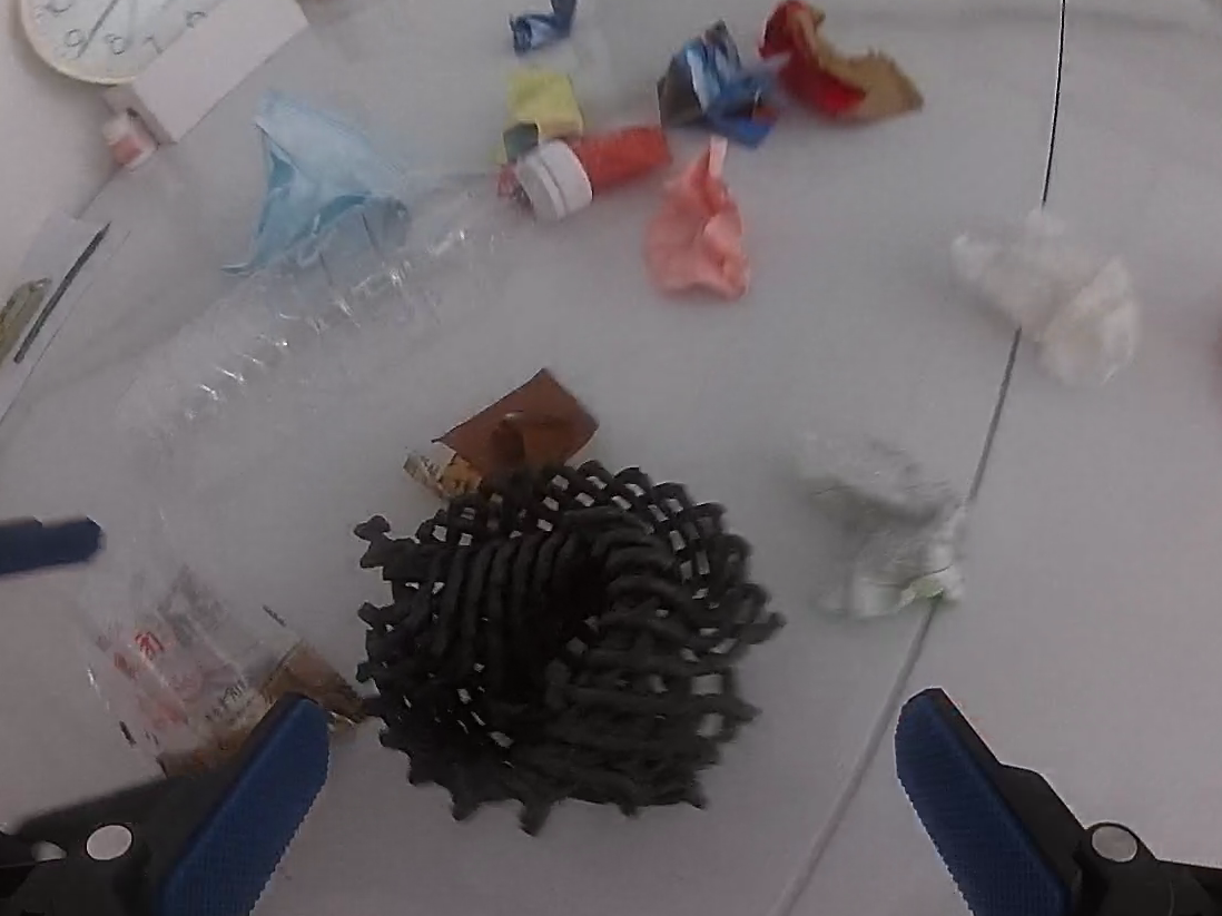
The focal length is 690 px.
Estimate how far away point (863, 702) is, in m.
0.19
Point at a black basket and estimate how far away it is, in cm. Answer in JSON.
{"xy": [569, 641], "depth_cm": 16.6}
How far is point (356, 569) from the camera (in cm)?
24.4
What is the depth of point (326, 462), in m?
0.27
